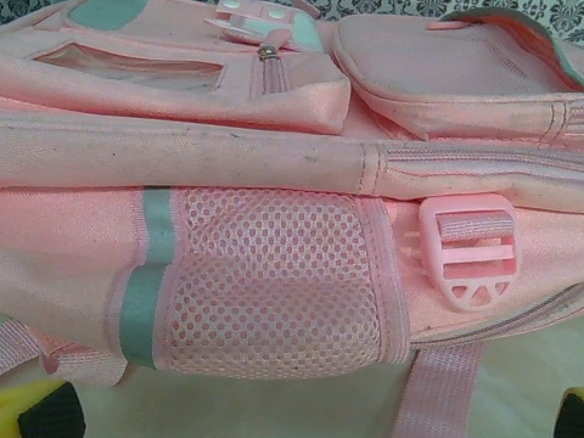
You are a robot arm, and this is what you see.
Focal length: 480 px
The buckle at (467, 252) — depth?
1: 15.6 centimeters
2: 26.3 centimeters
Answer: 1
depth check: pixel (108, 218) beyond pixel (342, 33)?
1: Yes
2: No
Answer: 2
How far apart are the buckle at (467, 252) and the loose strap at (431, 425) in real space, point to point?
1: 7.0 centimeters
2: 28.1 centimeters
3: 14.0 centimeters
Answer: 1
